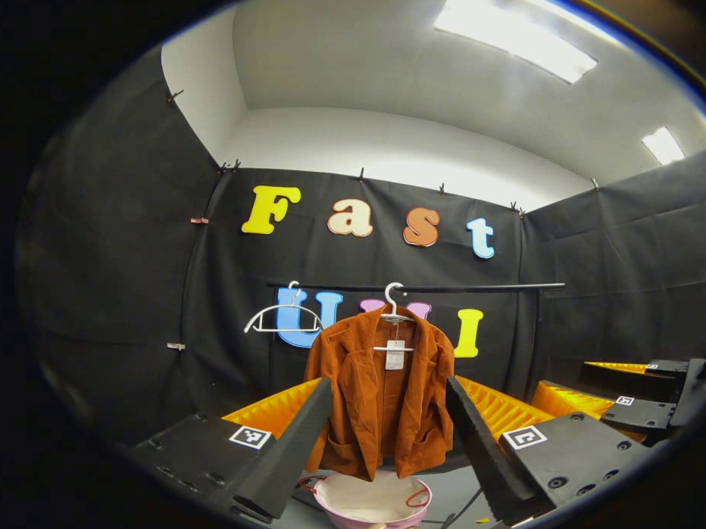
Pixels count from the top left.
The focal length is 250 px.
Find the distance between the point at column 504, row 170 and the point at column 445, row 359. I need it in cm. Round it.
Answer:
213 cm
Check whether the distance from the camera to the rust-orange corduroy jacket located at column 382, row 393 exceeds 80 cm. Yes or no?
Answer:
no
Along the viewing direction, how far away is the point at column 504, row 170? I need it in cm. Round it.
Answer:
179 cm
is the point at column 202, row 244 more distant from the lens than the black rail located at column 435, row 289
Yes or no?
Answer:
yes
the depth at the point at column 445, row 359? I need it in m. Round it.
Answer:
0.58 m
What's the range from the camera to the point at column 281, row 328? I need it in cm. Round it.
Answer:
106 cm
